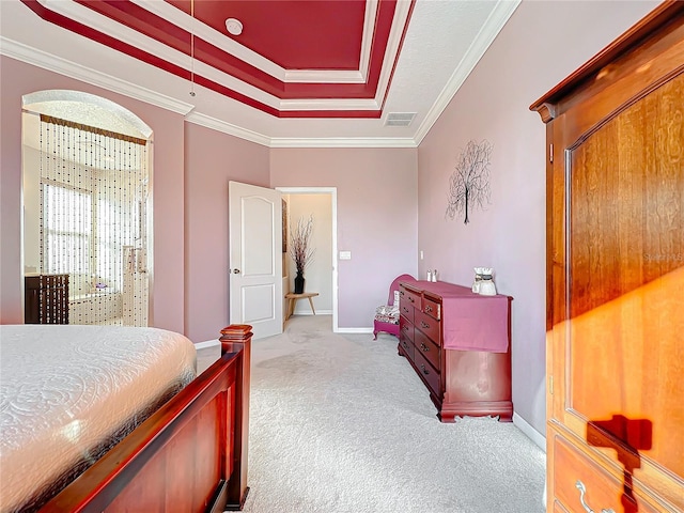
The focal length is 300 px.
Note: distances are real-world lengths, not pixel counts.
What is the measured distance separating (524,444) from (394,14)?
122 inches

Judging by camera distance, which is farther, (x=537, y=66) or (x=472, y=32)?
(x=472, y=32)

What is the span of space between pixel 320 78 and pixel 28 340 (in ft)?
11.0

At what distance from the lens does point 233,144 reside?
4.15m

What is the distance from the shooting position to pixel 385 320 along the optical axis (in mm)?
4027

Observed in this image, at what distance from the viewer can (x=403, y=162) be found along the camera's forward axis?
14.9 feet

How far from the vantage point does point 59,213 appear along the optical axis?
3562 millimetres

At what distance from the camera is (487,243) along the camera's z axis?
7.86 ft

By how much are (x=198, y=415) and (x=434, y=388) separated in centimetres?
181

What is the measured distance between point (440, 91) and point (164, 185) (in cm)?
311

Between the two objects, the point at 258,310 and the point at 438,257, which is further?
the point at 258,310

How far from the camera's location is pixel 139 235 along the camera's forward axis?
3.63 meters

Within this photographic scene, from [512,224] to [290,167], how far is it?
3368 mm

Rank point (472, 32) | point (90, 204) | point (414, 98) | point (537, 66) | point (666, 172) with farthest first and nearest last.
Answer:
point (90, 204), point (414, 98), point (472, 32), point (537, 66), point (666, 172)

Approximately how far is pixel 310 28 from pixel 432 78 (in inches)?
47.2

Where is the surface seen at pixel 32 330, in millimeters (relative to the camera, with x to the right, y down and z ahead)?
(-1360, 327, 1337)

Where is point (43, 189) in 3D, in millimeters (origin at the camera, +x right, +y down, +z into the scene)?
(-3653, -817, 3719)

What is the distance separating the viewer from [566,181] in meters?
0.88

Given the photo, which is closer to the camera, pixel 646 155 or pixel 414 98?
pixel 646 155

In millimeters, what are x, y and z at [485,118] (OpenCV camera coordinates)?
(1135, -1092, 2400)

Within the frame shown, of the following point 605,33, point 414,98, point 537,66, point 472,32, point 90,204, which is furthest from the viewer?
point 90,204

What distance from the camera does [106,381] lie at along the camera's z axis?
0.83 metres

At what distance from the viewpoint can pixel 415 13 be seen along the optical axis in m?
2.08
